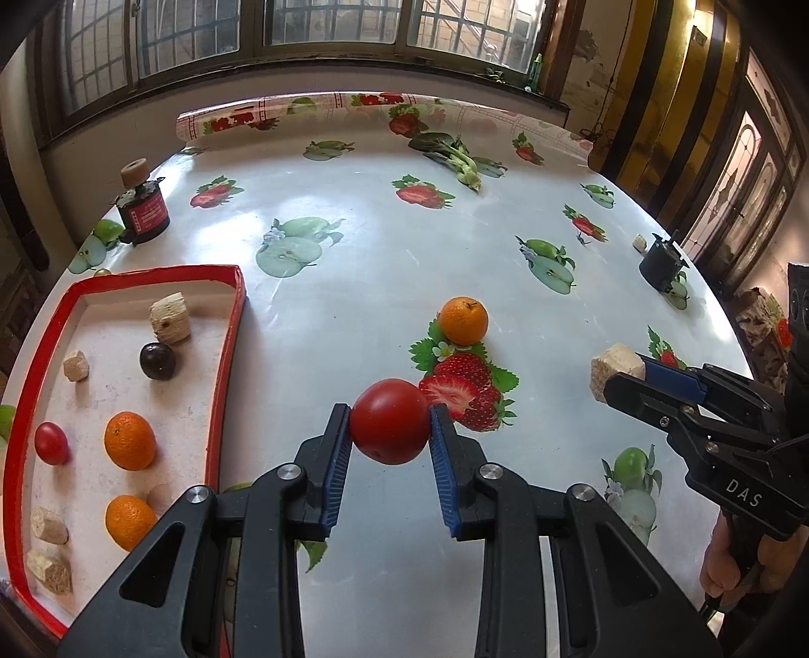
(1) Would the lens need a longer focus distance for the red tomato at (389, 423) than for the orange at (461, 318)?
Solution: no
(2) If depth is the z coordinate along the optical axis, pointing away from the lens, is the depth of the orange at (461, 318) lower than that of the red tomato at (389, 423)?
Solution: no
